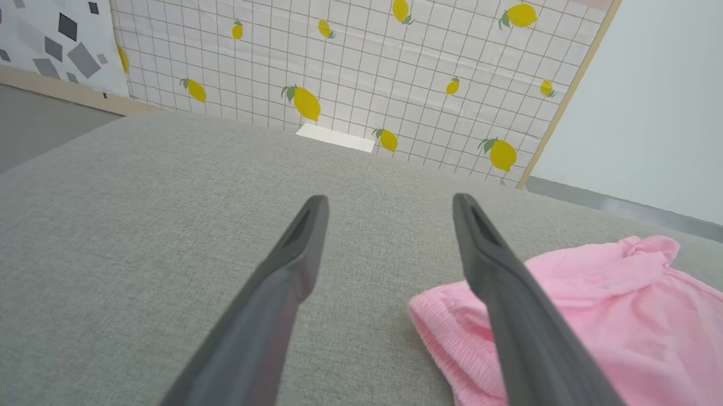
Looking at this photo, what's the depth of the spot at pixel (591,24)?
Approximately 65.4 cm.
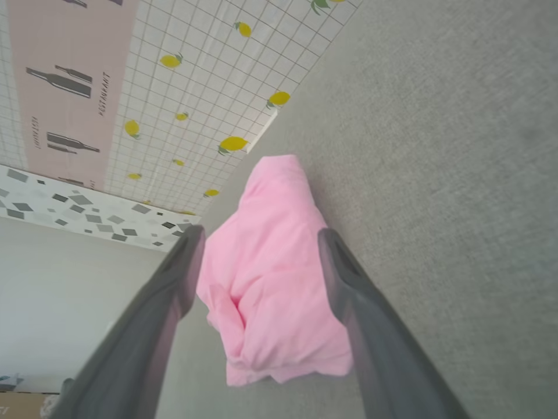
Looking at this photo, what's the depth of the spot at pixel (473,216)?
Approximately 14.6 cm.
